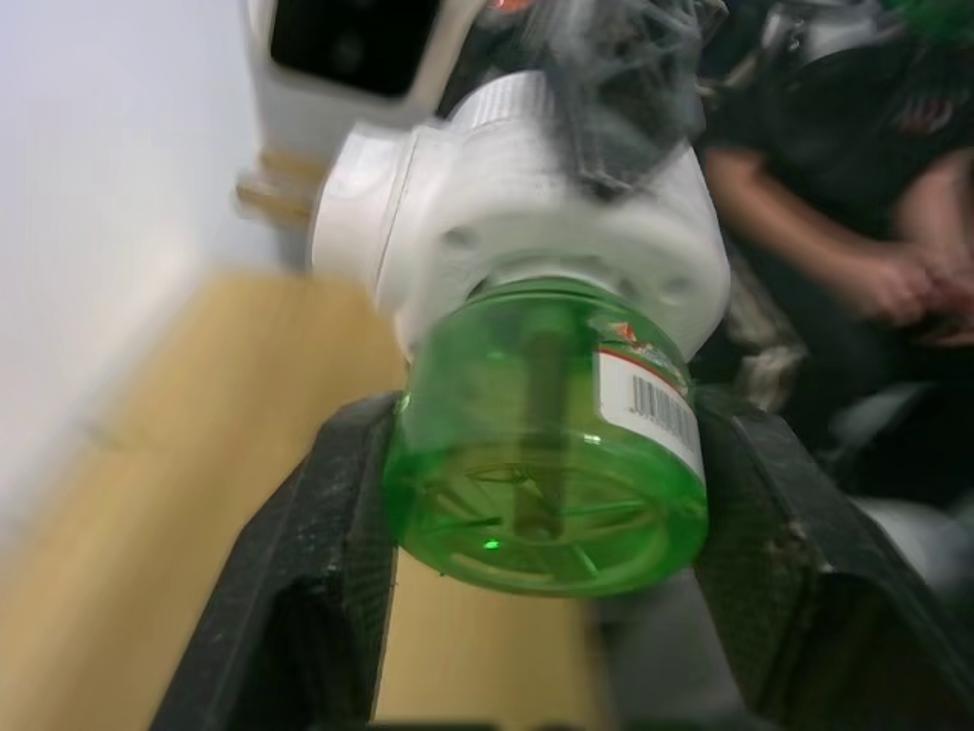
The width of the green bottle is four centimetres.
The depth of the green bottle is seven centimetres.
